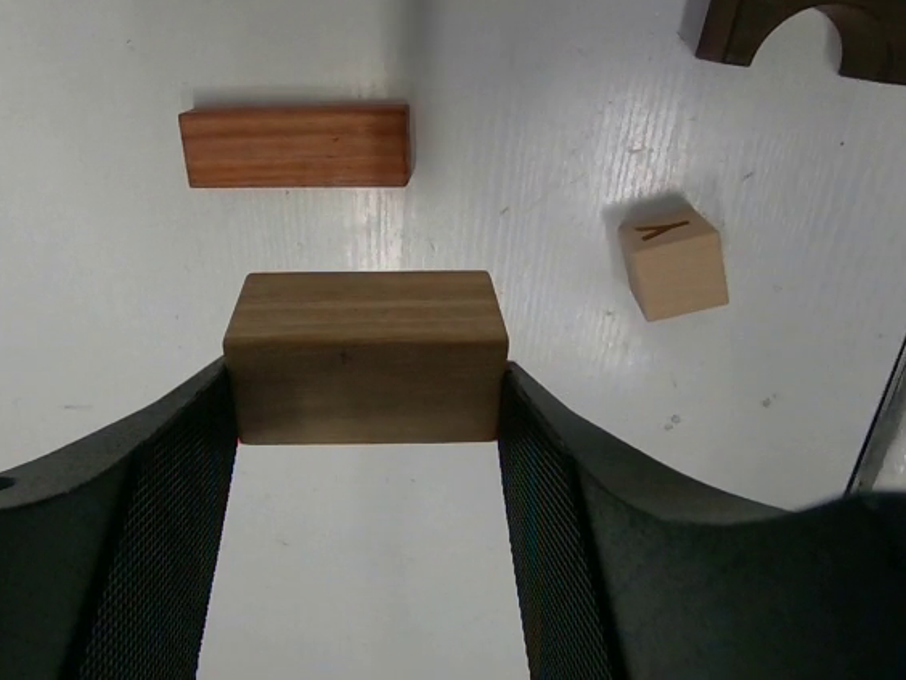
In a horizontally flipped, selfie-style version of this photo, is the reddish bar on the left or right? Right
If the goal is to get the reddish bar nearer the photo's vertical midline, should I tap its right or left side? Left
